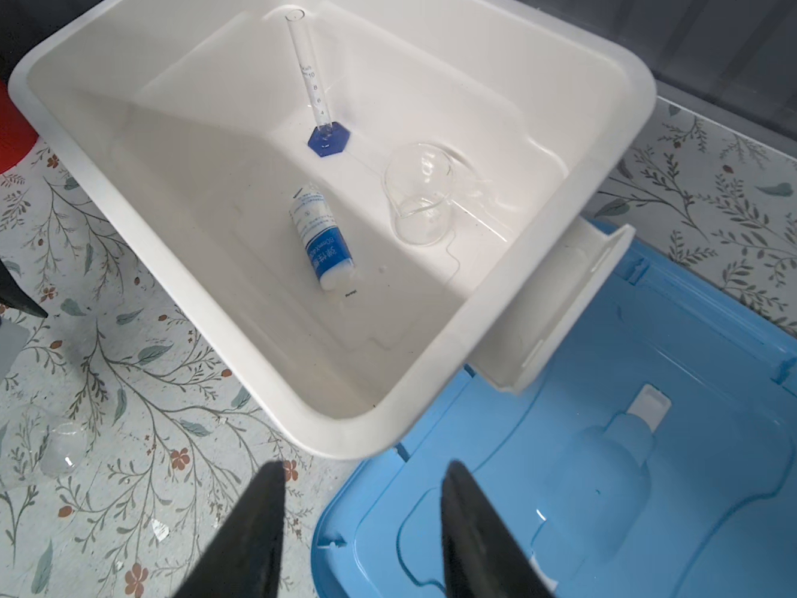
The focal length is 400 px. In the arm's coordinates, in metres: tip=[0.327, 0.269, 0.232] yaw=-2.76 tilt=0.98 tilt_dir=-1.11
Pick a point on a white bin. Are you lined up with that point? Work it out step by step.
White bin: pixel (162, 93)
Going straight down, the gripper lands at: (392, 489)
Gap right in the image ≈ -0.176 m
Gap up in the image ≈ 0.269 m
Image right, in the arm's axes = (cos(yaw), sin(yaw)) = (cos(-2.76), sin(-2.76)) = (-0.928, -0.372)
Image up, in the arm's axes = (-sin(yaw), cos(yaw)) = (0.372, -0.928)
Move = gap right × image right + gap up × image up = -0.176 × (-0.928, -0.372) + 0.269 × (0.372, -0.928) = (0.263, -0.184) m
Target = tip + move = (0.327, 0.269) + (0.263, -0.184) = (0.590, 0.085) m
Length of the move = √(0.263² + (-0.184)²) = 0.321 m
Lined up (within 0.02 m)? 0.321 ≥ 0.02, so no
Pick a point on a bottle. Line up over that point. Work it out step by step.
Bottle: pixel (309, 213)
Going straight down, the gripper lands at: (392, 489)
Gap right in the image ≈ -0.065 m
Gap up in the image ≈ 0.201 m
Image right, in the arm's axes = (cos(yaw), sin(yaw)) = (cos(-2.76), sin(-2.76)) = (-0.928, -0.372)
Image up, in the arm's axes = (-sin(yaw), cos(yaw)) = (0.372, -0.928)
Move = gap right × image right + gap up × image up = -0.065 × (-0.928, -0.372) + 0.201 × (0.372, -0.928) = (0.135, -0.162) m
Target = tip + move = (0.327, 0.269) + (0.135, -0.162) = (0.462, 0.107) m
Length of the move = √(0.135² + (-0.162)²) = 0.211 m
Lined up before the move (within 0.02 m)? 0.211 ≥ 0.02, so no
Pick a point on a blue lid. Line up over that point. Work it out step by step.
Blue lid: pixel (729, 515)
Going straight down, the gripper lands at: (392, 489)
Gap right in the image ≈ 0.211 m
Gap up in the image ≈ -0.015 m
Image right, in the arm's axes = (cos(yaw), sin(yaw)) = (cos(-2.76), sin(-2.76)) = (-0.928, -0.372)
Image up, in the arm's axes = (-sin(yaw), cos(yaw)) = (0.372, -0.928)
Move = gap right × image right + gap up × image up = 0.211 × (-0.928, -0.372) + (-0.015) × (0.372, -0.928) = (-0.201, -0.065) m
Target = tip + move = (0.327, 0.269) + (-0.201, -0.065) = (0.126, 0.204) m
Length of the move = √((-0.201)² + (-0.065)²) = 0.211 m
Lined up before the move (within 0.02 m)? 0.211 ≥ 0.02, so no
